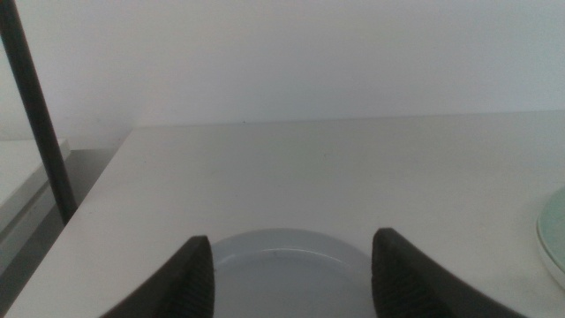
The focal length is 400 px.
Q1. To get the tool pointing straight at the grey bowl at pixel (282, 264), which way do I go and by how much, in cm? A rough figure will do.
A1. 0 to the left, then 14 down

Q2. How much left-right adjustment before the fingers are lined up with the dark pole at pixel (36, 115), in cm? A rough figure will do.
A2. 25 to the left

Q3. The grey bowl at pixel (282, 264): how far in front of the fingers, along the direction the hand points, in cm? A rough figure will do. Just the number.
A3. 20

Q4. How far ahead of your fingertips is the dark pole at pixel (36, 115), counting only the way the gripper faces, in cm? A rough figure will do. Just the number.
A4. 29

